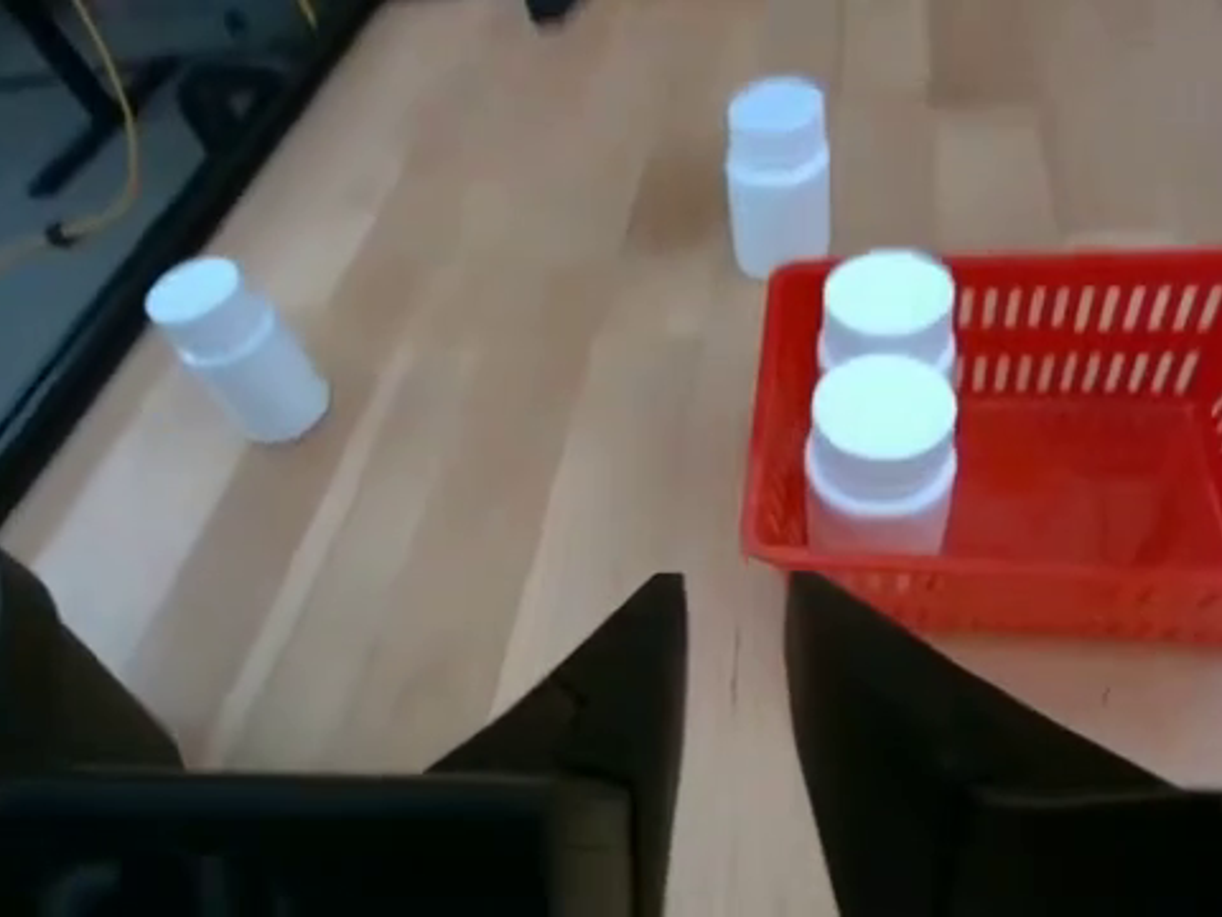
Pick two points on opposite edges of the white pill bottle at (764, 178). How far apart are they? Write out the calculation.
True size ≈ 3.7 cm
Edges: (729, 178), (828, 178)
Size in the image = 828 - 729 = 99 px
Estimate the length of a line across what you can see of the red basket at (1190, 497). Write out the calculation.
True size ≈ 11.2 cm
Edges: (1092, 255), (1092, 635)
Size in the image = 635 - 255 = 380 px
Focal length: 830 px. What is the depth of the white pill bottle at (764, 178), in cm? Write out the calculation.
Distance from the camera = focal length * true size / size in the image = 830 * 3.7 / 99 = 31.0 cm
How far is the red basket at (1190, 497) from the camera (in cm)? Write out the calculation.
Distance from the camera = focal length * true size / size in the image = 830 * 11.2 / 380 = 24.5 cm
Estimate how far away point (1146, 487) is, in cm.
25.1
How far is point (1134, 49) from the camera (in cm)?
39.4
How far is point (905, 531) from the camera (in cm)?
21.1
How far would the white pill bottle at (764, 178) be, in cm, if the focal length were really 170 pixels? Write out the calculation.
Distance from the camera = focal length * true size / size in the image = 170 * 3.7 / 99 = 6.4 cm
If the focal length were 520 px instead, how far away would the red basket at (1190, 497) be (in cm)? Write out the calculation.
Distance from the camera = focal length * true size / size in the image = 520 * 11.2 / 380 = 15.3 cm
